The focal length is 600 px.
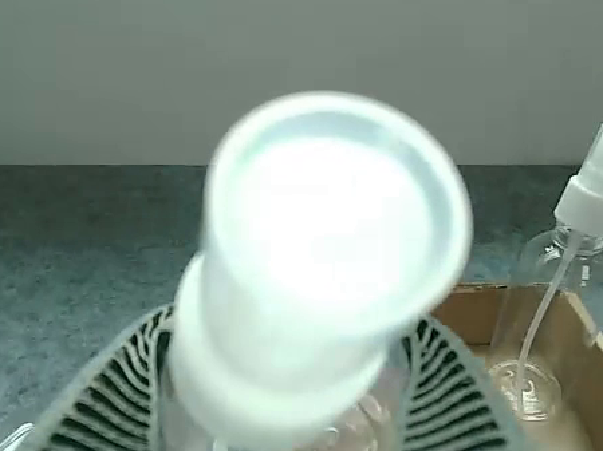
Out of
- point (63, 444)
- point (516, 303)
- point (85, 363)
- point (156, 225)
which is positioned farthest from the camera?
point (156, 225)

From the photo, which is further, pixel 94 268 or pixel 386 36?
pixel 386 36

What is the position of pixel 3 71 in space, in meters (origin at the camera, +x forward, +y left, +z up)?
(0.425, 0.210, 0.109)

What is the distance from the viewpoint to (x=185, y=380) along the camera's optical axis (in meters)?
0.10

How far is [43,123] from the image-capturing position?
1.474 feet

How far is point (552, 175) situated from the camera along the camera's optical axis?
468mm

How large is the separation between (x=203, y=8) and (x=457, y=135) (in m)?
0.21

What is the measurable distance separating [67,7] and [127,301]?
20.3cm

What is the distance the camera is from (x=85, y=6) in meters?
0.40

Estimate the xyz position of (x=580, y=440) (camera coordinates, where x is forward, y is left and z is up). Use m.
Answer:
(0.289, -0.132, -0.101)

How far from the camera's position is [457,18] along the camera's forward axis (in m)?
0.41

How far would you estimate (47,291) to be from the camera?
0.36 m

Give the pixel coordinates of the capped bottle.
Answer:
(326,264)

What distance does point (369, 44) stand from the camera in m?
0.42

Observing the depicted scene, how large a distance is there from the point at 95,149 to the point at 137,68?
76 mm

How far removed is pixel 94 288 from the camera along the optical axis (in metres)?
0.36

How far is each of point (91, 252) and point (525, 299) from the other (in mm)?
263

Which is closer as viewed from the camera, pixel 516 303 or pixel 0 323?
pixel 516 303
